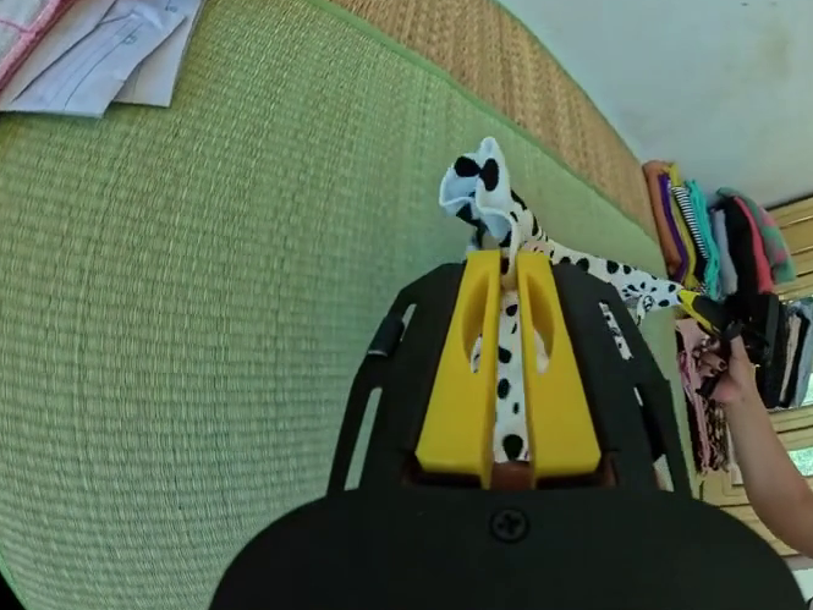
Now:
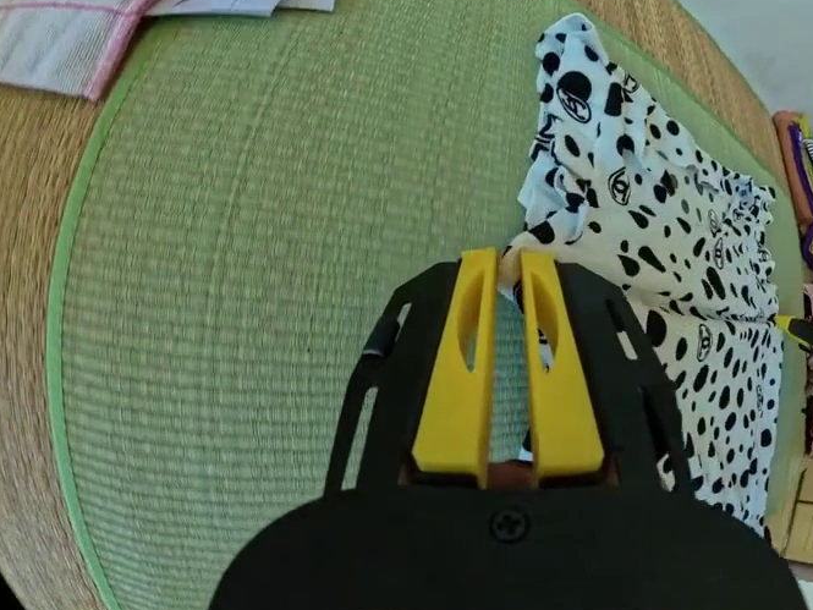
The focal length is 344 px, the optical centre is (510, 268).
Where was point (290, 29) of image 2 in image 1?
[123, 133]
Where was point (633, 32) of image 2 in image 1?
[507, 102]
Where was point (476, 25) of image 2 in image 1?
[330, 113]
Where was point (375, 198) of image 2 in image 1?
[217, 347]
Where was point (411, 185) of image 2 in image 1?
[253, 326]
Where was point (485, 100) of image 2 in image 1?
[334, 210]
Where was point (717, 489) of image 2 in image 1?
hidden
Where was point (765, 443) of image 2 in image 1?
hidden
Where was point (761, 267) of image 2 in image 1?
hidden
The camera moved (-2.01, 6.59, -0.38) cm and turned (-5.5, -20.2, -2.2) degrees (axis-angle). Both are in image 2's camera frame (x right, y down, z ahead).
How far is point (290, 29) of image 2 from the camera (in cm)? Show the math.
In image 1: (123, 133)
Lens distortion: too large to triangulate
Estimated depth ≈ 17.7 cm
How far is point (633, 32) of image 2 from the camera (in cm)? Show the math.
In image 1: (507, 102)
Lens distortion: too large to triangulate
Estimated depth ≈ 41.9 cm
